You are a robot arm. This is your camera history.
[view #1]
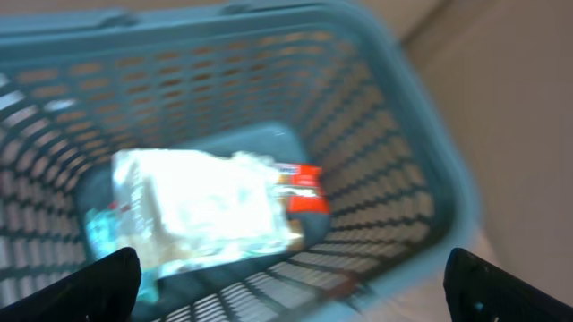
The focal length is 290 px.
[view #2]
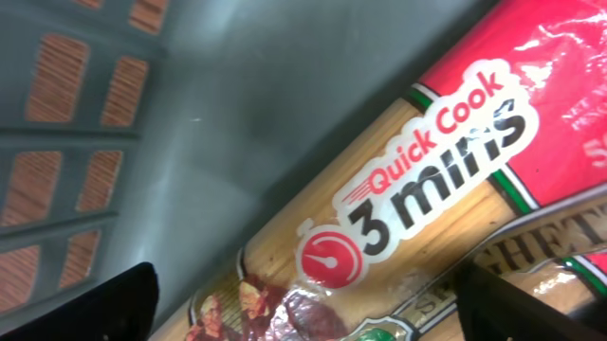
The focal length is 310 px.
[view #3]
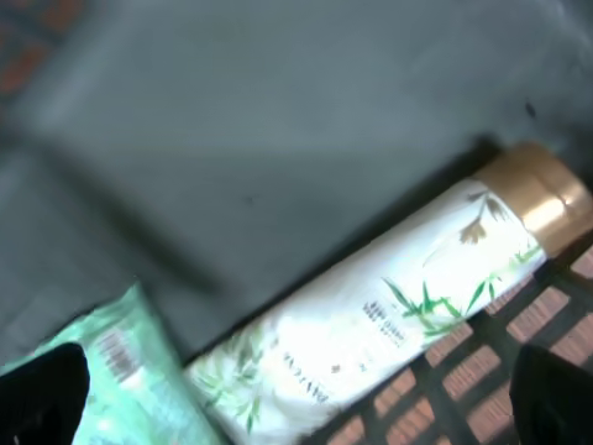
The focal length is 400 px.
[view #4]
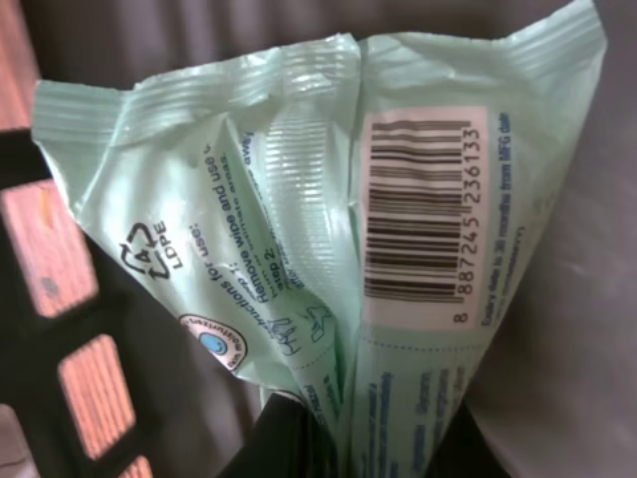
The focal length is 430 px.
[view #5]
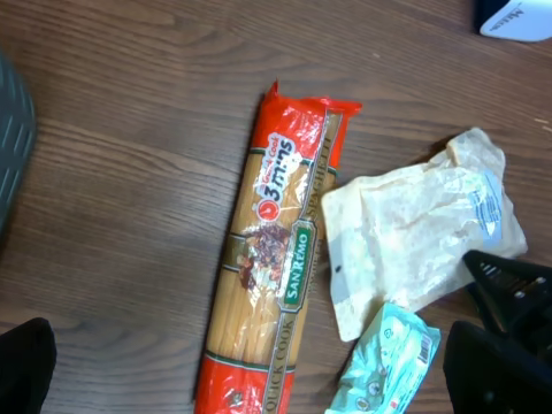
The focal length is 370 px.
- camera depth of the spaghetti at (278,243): 322 mm
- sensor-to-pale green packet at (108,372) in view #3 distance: 207 mm
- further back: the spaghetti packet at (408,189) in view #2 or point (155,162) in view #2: Point (155,162) in view #2
